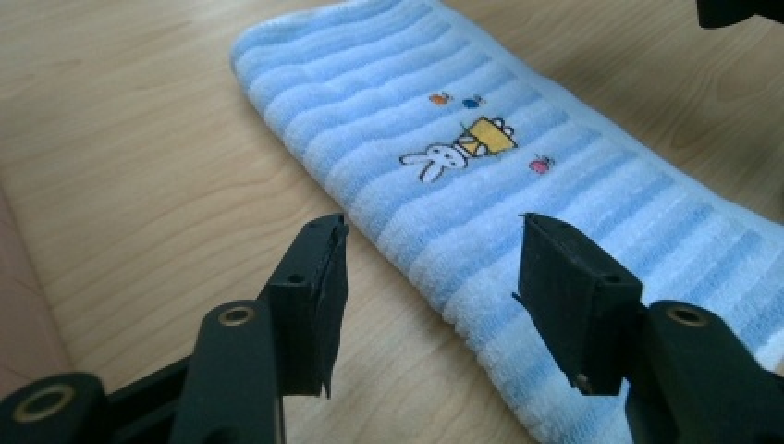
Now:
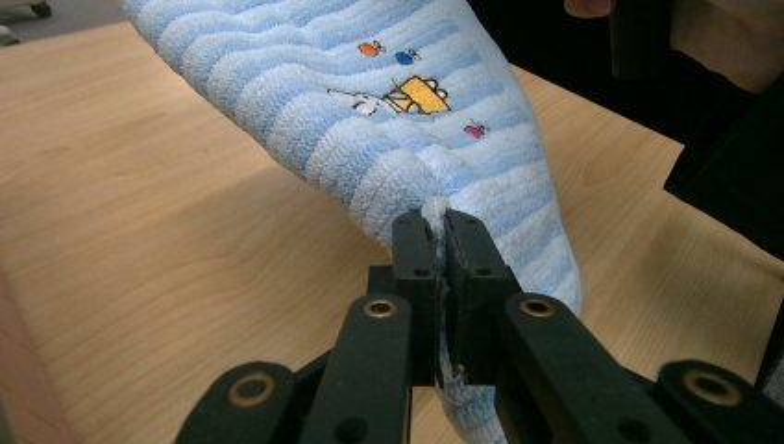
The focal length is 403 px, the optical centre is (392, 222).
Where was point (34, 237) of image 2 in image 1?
[43, 158]
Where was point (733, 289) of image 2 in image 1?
out of view
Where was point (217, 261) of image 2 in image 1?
[253, 188]
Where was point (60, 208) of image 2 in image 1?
[72, 126]
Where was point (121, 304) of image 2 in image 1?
[140, 237]
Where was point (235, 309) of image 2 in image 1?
[277, 247]
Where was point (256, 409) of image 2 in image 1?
on the gripper
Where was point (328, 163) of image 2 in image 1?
moved
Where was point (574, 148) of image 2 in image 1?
[700, 57]
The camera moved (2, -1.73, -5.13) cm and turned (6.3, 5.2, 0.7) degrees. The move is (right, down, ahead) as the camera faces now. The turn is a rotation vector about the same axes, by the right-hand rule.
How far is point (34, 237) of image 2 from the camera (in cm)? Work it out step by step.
Same point in image 1: (43, 158)
Lens distortion: small
With the camera's turn undone = (43, 158) rotated by (-6.3, -5.2, -0.7) degrees = (-23, 204)
Shift in x = -23 - 34 = -57 px
Pixels from centre = -23 - 392 = -415 px
Depth = (focal length * move right - pixels from centre * move ahead) / shift = (403 * 2 - (-415) * (-5.13)) / (-57) = (806 - 2128.95) / (-57) = -1322.95 / (-57) = 23.2 cm
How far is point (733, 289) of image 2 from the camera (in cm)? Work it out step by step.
Same point in image 1: out of view, so can't triangulate
Estimated depth ≈ 24.6 cm
